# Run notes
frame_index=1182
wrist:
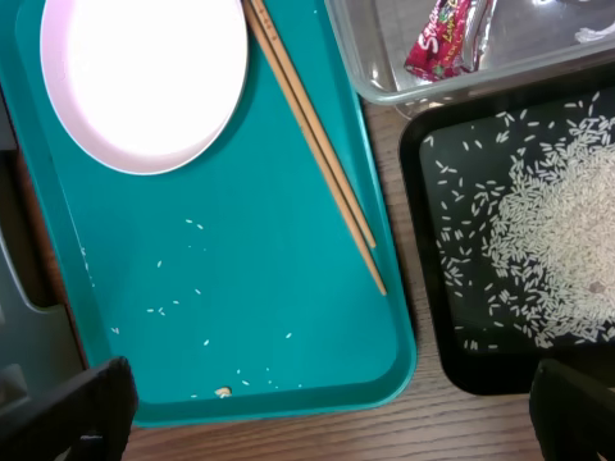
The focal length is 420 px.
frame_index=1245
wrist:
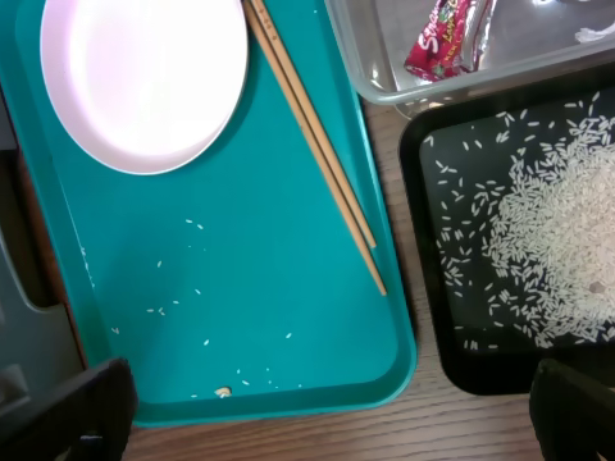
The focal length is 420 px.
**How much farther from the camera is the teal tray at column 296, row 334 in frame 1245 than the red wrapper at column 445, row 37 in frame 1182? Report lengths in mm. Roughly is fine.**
76

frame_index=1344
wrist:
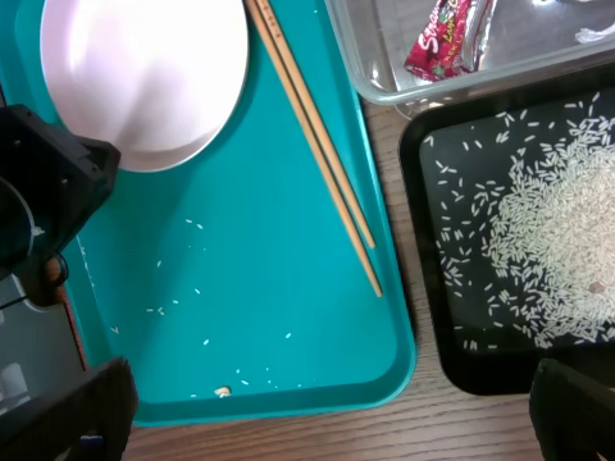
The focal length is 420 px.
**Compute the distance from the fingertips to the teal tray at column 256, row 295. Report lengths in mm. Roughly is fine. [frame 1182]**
254

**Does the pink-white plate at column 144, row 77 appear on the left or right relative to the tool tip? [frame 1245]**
left

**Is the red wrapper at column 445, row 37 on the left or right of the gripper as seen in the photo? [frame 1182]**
right

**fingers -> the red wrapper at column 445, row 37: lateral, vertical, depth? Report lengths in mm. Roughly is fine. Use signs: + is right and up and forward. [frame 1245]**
(71, 73, 216)

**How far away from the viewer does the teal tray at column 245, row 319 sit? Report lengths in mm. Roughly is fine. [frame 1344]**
348

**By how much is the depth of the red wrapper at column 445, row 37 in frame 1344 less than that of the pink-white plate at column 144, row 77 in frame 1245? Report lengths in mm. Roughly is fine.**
76

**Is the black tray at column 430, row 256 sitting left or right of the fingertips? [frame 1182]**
right

